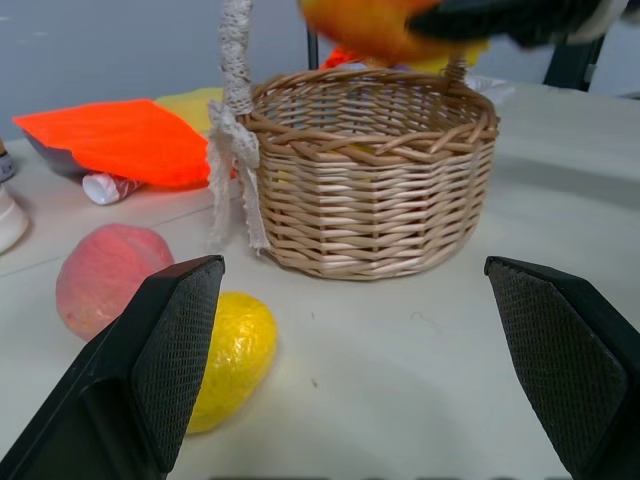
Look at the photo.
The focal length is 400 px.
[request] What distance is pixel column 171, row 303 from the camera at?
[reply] Close to 7.1 centimeters.
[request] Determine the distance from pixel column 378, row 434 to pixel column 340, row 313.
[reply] Close to 8.2 centimeters.
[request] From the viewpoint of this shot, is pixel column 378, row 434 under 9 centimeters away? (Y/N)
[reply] N
